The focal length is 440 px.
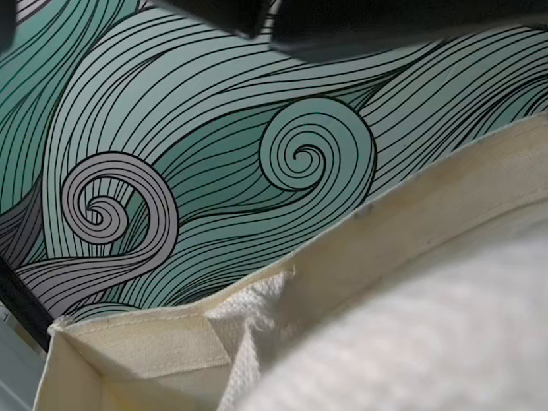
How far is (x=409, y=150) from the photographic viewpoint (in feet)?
1.90

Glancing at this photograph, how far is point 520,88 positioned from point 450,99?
76 mm

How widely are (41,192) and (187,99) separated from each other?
0.25m

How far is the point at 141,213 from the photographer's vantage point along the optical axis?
61.2 centimetres

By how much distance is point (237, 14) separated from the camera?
84 millimetres

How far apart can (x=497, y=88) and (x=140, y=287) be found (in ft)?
1.75

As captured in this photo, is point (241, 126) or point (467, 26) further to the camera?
point (241, 126)

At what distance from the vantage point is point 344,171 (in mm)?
590

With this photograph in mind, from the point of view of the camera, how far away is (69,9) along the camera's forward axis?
502 mm

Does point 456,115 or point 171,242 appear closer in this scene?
point 456,115

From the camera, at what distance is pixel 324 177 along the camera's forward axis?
1.949ft

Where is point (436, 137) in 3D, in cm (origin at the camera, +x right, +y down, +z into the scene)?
(19.4, -7.6, 57.4)

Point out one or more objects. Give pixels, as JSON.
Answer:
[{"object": "handle", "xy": [252, 313]}]

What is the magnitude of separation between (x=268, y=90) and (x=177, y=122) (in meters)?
0.12

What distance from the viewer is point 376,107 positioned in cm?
55.7

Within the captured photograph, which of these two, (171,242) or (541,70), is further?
(171,242)

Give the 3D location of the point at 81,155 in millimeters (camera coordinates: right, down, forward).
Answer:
(-260, -63, 576)

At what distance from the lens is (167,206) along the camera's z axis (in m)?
0.61
